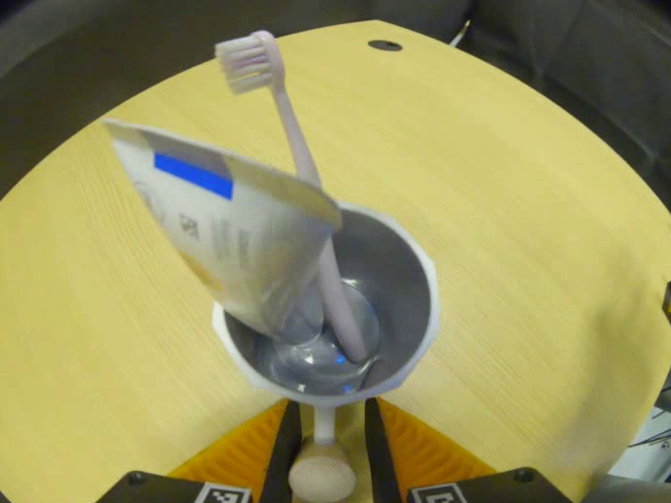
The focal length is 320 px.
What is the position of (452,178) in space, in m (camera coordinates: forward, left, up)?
(0.269, -0.109, 0.080)

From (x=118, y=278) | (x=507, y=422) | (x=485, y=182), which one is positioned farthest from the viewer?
(x=485, y=182)

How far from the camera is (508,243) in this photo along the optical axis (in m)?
0.239

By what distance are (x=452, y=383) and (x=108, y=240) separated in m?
0.320

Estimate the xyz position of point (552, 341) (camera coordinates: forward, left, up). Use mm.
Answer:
(199, -181, -80)

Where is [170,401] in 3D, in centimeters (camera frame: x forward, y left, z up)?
(17.3, 12.0, -12.0)

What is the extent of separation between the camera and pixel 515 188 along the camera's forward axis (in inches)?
10.60

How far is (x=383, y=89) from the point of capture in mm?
335

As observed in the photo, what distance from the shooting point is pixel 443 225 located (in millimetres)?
245

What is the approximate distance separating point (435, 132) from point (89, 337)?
404mm

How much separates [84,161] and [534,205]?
0.520 meters

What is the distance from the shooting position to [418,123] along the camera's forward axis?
0.305 m

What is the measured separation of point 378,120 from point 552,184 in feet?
0.698

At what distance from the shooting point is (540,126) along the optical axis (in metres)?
0.334

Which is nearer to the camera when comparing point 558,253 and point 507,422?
point 507,422

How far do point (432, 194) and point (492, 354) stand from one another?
0.160 m

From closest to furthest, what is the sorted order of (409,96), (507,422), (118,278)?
(507,422)
(118,278)
(409,96)

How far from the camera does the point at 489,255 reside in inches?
9.17

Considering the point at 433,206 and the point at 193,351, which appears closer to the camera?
the point at 193,351

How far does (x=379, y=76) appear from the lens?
1.153 feet

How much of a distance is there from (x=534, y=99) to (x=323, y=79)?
0.341 meters

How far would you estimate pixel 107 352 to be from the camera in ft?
0.610

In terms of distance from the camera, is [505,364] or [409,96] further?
[409,96]
